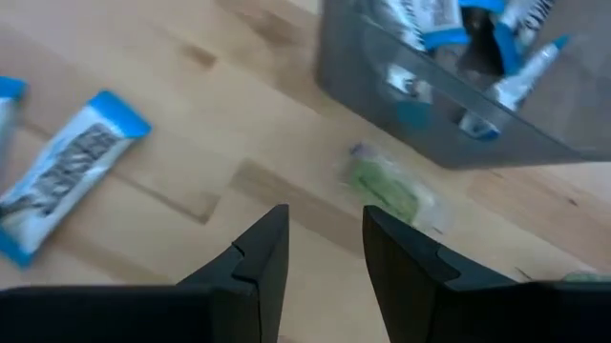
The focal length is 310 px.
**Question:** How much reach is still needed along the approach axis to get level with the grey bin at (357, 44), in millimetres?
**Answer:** around 45 mm

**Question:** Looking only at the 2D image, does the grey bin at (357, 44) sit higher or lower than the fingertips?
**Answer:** higher

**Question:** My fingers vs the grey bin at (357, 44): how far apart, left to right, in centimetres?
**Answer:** right 1.2 cm

